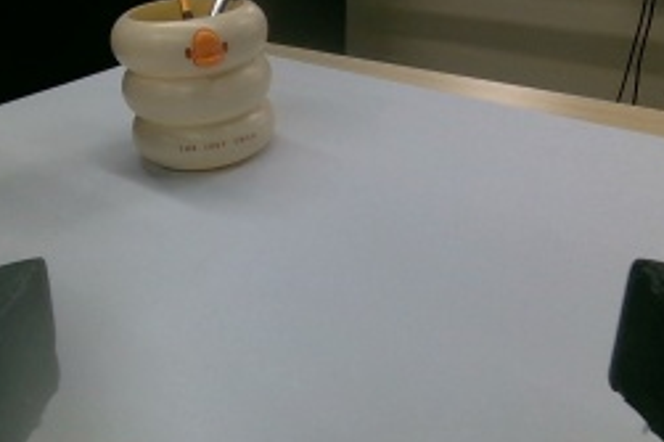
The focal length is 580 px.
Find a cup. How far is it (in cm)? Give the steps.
Position in the image: (197, 80)
Edge pixels: (121, 90), (271, 75)
Size in pixels = √((271 − 121)² + (90 − 75)²) = 151 px
Real size ≈ 9.9 cm
Distance from the camera = focal length × real size / size in pixels = 580 × 9.9 / 151 = 38.0 cm
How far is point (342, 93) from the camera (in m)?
0.49
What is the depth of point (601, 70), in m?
1.33
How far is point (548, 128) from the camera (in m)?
0.40
